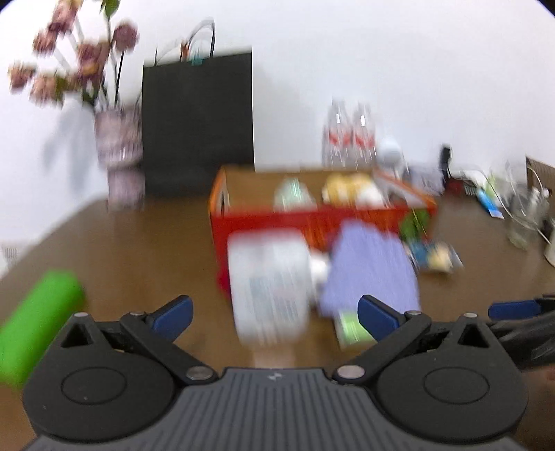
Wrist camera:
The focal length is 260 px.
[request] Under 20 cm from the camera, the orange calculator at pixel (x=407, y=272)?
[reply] This photo doesn't show any orange calculator.
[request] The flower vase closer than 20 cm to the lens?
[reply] nope
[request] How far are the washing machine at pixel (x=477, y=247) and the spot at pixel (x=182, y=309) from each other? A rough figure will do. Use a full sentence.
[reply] The camera can't see the washing machine from here.
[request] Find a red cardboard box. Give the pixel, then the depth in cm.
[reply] (x=312, y=219), 31 cm
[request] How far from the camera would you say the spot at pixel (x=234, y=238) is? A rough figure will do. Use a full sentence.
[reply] The range from the camera to the spot at pixel (x=234, y=238) is 32 cm.
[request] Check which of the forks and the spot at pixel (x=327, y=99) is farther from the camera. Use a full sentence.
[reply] I can't see the forks here.
